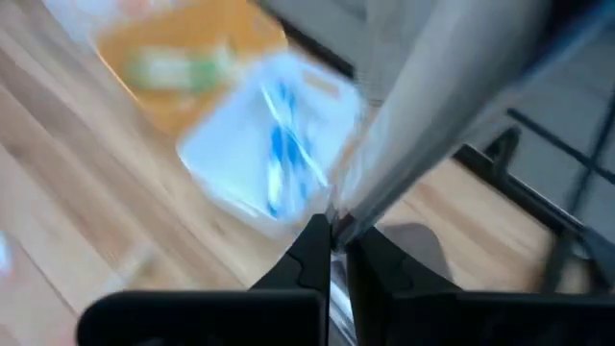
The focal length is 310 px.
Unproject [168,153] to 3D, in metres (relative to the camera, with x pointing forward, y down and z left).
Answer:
(0.387, -0.025, 0.173)

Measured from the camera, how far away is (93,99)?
0.406 metres

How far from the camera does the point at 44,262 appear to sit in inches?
12.11

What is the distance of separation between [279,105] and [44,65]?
33.1 centimetres

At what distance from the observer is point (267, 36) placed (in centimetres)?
43.3

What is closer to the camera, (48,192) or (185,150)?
(185,150)

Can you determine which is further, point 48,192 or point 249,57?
point 249,57

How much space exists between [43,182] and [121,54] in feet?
0.565

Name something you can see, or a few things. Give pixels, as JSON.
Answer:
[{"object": "wrapped toothbrush", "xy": [433, 125]}]

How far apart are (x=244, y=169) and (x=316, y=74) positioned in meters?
0.150

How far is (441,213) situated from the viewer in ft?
1.342

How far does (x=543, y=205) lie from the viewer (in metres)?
0.425

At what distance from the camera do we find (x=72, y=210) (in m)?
0.336

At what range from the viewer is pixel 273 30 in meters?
0.422

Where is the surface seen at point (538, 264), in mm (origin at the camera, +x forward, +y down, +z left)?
(396, 117, -296)

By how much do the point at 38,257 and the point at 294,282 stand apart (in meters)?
0.369

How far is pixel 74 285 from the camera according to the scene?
0.992ft

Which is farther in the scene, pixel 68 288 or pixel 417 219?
pixel 417 219
